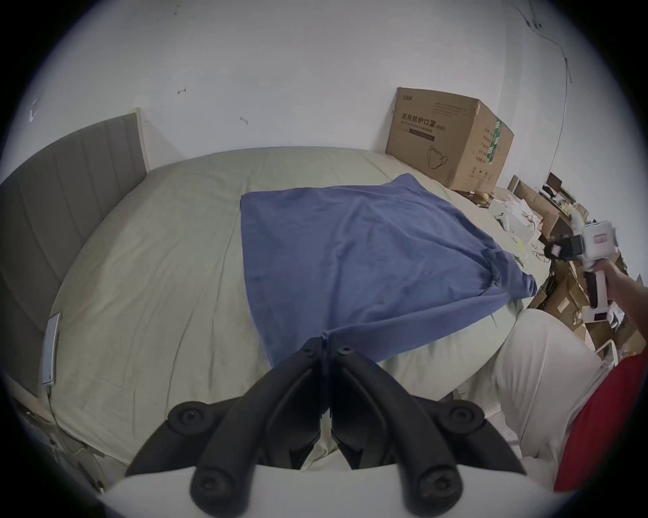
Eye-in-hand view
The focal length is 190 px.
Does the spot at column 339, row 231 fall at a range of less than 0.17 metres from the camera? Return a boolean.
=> false
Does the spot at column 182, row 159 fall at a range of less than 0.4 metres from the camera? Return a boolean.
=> false
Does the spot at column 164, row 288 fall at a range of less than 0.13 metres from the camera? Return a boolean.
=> false
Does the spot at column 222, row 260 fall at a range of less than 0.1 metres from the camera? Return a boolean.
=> false
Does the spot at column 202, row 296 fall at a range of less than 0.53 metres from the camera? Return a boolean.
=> true
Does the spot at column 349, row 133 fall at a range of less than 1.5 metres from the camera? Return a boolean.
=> true
